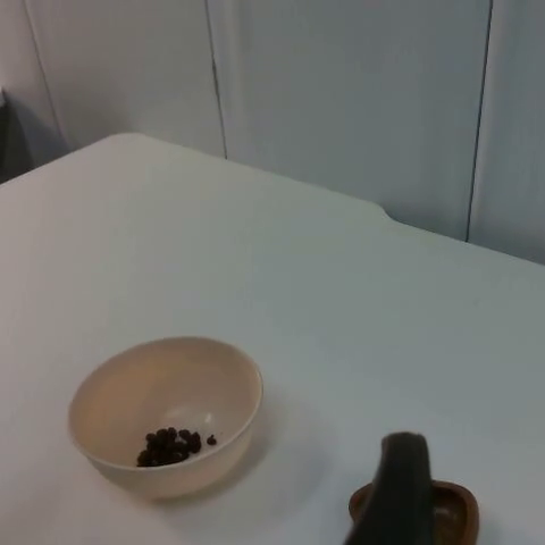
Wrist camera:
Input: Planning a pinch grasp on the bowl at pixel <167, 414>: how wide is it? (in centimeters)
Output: 14.2 cm.
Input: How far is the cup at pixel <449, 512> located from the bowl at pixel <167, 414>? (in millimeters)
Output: 254 mm.
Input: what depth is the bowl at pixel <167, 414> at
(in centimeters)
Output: 59.9 cm.
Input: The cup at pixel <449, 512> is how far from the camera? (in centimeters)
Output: 51.1 cm.
